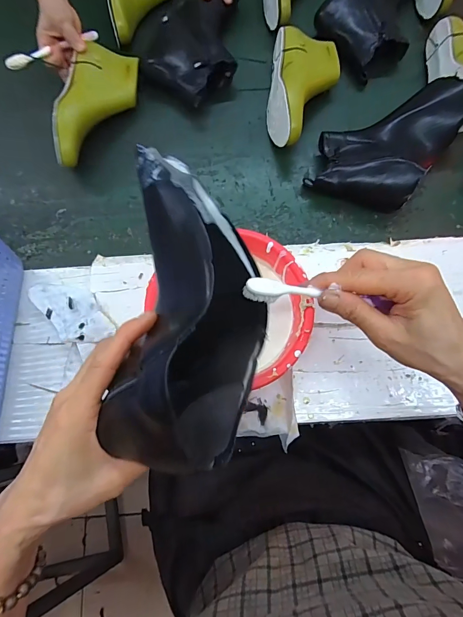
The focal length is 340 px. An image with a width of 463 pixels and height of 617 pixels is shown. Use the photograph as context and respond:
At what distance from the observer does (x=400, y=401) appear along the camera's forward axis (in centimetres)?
44.0

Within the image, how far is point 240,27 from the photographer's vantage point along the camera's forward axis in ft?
2.169

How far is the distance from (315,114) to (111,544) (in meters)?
1.267

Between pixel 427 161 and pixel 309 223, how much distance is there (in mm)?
214

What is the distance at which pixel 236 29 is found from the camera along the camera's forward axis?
66.3 cm

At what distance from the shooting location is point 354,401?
441mm

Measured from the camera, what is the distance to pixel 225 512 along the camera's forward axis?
434mm

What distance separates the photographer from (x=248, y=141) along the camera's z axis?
0.587 meters

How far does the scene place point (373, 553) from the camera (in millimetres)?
292

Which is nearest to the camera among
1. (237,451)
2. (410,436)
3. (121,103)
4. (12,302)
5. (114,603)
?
(12,302)

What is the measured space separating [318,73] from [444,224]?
31.2cm

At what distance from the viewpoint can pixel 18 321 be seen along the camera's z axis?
473 millimetres

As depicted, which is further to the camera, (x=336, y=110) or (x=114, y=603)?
(x=114, y=603)

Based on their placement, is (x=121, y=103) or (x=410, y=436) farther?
(x=410, y=436)

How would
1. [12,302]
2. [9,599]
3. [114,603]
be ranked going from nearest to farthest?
[9,599] → [12,302] → [114,603]

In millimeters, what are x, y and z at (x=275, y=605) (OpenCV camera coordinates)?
(35, 234, 269)

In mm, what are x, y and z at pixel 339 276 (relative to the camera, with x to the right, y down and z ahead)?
(88, -26, 280)

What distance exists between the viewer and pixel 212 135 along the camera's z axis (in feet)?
1.960

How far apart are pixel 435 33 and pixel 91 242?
2.264ft

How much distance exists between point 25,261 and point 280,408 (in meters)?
0.447

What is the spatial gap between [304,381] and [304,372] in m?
0.012

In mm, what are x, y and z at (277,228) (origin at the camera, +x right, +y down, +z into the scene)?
(71, -125, 537)

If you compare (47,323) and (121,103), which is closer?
(47,323)
